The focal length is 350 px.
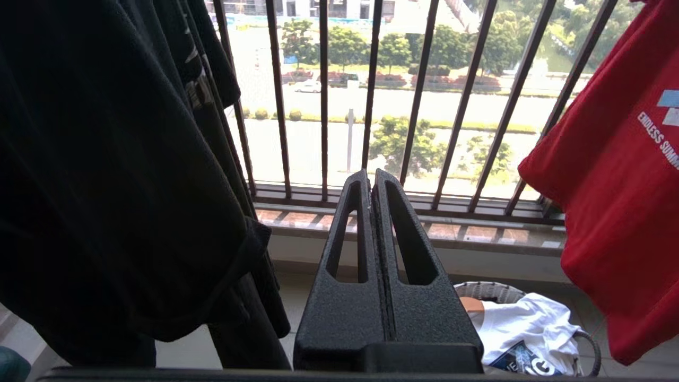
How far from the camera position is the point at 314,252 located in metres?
1.271

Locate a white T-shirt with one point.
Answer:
(530, 323)

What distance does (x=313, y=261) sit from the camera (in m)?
1.313

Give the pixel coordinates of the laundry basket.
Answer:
[488,291]

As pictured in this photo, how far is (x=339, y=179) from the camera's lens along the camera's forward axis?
47.78 inches

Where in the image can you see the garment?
(610, 185)
